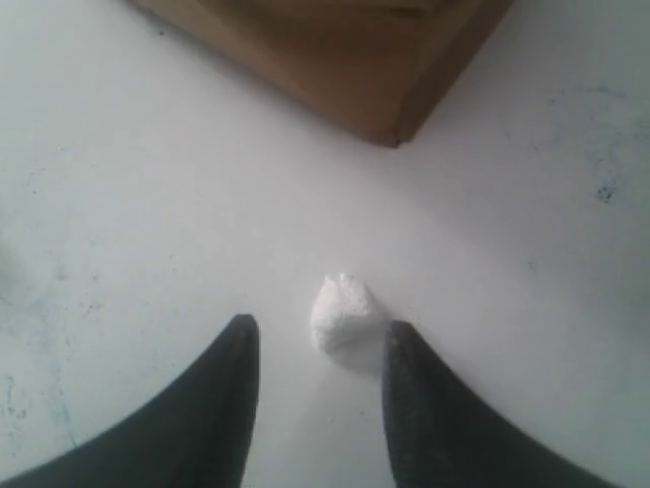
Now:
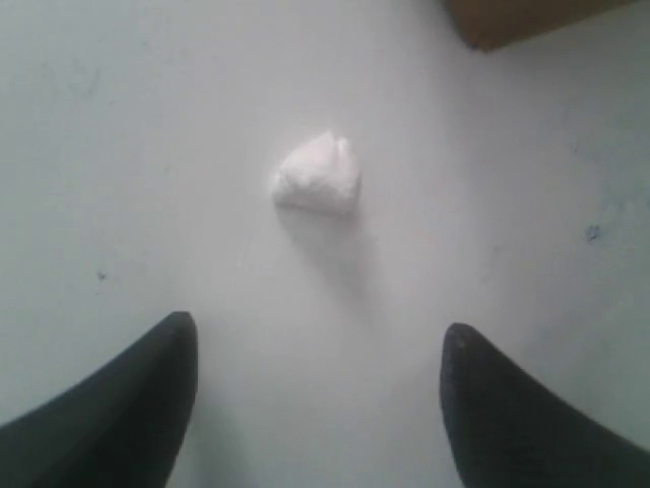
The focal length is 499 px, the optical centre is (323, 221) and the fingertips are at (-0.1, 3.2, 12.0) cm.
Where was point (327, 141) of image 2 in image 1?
[329, 284]
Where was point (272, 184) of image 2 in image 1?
[313, 340]
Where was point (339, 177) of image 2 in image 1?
[352, 304]
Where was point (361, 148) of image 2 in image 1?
[361, 270]
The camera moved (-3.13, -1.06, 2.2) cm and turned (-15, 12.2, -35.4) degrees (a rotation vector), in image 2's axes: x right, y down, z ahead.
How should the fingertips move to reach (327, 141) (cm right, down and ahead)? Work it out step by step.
Match in image 1: (329, 284)
Lens distortion: small
With the camera's turn undone = (329, 284) rotated by (15, -12.2, 35.4) degrees = (229, 119)
Shift in x = 229 - 327 = -98 px
Pixels from centre = 229 - 323 = -94 px
Depth = (focal length · move right - pixels from centre · move ahead) / shift = (499 · (-3.13) - (-94) · 2.2) / (-98) = (-1561.87 - (-206.8)) / (-98) = -1355.07 / (-98) = 13.8 cm
Right of the camera = (x - centre x) · depth / focal length = (327 - 323) · 13.8 / 499 = 0.1 cm
Down from the camera = (y - centre y) · depth / focal length = (141 - 221) · 13.8 / 499 = -2.2 cm
Offset = (right, down, depth) - fingertips = (0.1, -2.2, 13.8) - (-0.1, 3.2, 12.0) = (0.2, -5.4, 1.8) cm
Between the fingers? no
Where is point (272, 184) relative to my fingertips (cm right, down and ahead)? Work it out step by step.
Match in image 1: (313, 340)
Lens distortion: small
With the camera's turn undone = (313, 340) rotated by (15, -12.2, 35.4) degrees = (183, 156)
Shift in x = 183 - 272 = -89 px
Pixels from centre = 183 - 323 = -140 px
Depth = (focal length · move right - pixels from centre · move ahead) / shift = (499 · (-3.13) - (-140) · 2.2) / (-89) = (-1561.87 - (-308)) / (-89) = -1253.87 / (-89) = 14.1 cm
Right of the camera = (x - centre x) · depth / focal length = (272 - 323) · 14.1 / 499 = -1.4 cm
Down from the camera = (y - centre y) · depth / focal length = (184 - 221) · 14.1 / 499 = -1.0 cm
Offset = (right, down, depth) - fingertips = (-1.4, -1.0, 14.1) - (-0.1, 3.2, 12.0) = (-1.3, -4.2, 2.1) cm
Between the fingers? no
